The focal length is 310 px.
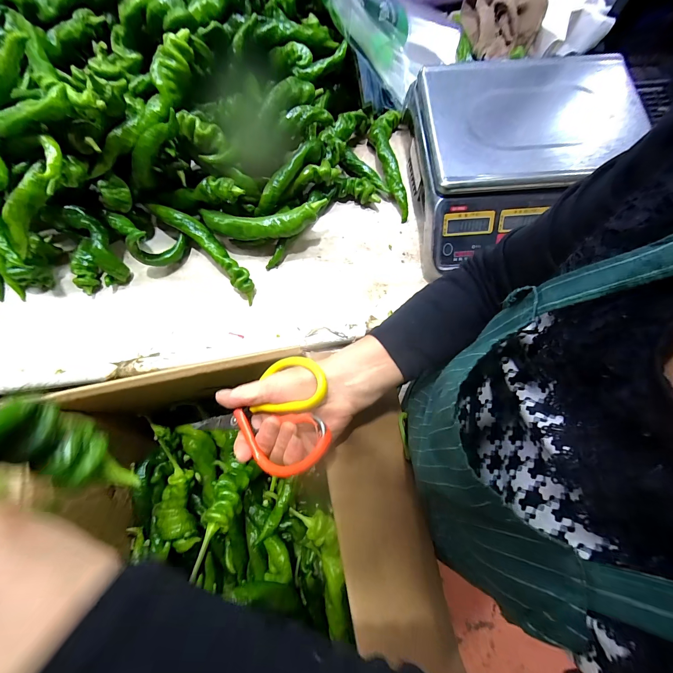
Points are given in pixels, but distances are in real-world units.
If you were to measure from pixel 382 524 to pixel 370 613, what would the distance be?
7.4 cm

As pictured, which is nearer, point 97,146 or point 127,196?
point 97,146

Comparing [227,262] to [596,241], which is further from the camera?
[227,262]

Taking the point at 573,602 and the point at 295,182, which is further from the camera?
the point at 295,182

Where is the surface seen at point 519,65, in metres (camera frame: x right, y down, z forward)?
(0.291, -0.433, 0.490)

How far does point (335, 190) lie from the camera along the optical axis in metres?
0.532

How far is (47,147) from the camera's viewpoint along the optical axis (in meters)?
0.365

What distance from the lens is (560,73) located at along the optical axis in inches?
19.05

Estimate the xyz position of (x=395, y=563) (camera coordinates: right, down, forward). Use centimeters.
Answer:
(6.3, 24.3, 32.9)

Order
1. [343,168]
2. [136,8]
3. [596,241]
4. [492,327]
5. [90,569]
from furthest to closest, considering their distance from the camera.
[343,168] > [136,8] > [492,327] > [596,241] > [90,569]

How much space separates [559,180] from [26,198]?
72.3 cm

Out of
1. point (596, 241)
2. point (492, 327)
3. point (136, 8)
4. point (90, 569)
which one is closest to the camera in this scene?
point (90, 569)

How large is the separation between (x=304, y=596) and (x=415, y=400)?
337mm

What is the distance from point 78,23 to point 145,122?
189mm

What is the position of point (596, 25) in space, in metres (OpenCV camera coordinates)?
(0.503, -0.602, 0.594)

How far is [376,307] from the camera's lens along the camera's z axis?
0.503 meters

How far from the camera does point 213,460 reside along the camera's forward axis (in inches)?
18.64

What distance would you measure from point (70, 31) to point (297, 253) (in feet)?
1.455

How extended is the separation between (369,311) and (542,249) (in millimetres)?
264

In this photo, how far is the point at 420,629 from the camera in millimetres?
310

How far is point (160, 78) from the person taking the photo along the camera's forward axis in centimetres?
39.6

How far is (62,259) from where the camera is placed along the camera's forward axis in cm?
51.5

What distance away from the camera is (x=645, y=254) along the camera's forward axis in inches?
5.88
